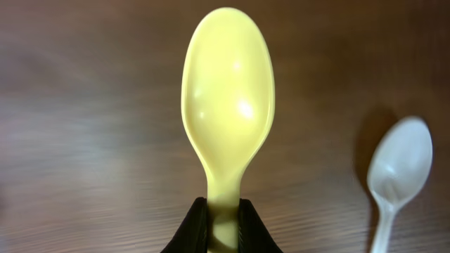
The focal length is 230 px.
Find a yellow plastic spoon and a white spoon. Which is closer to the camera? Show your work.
Yellow plastic spoon: at (228, 88), depth ~ 10.5 cm
White spoon: at (401, 165), depth ~ 14.9 cm
Comparison: 10.5 < 14.9
Answer: yellow plastic spoon
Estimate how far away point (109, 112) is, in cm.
17.1
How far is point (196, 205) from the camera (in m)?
0.083
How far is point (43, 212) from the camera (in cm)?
17.9
